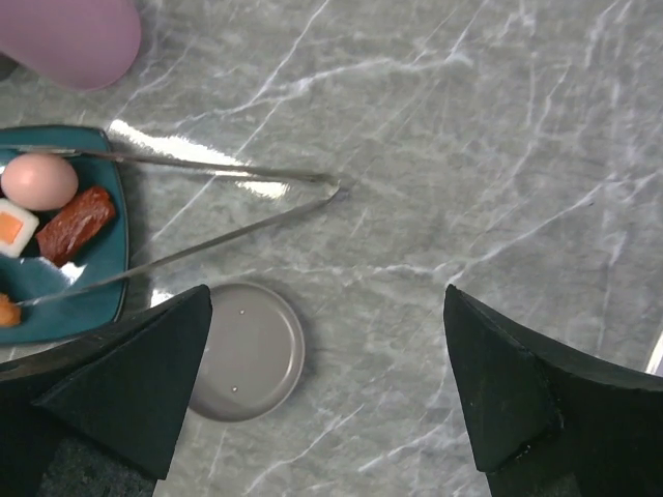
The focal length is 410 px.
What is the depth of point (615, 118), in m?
0.352
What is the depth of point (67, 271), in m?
0.349
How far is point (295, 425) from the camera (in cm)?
35.5
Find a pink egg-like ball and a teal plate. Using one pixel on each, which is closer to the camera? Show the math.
Pink egg-like ball: pixel (39, 181), depth ≈ 31.8 cm
Teal plate: pixel (26, 276), depth ≈ 35.1 cm
Depths: 31.8 < 35.1
Closer to the camera: pink egg-like ball
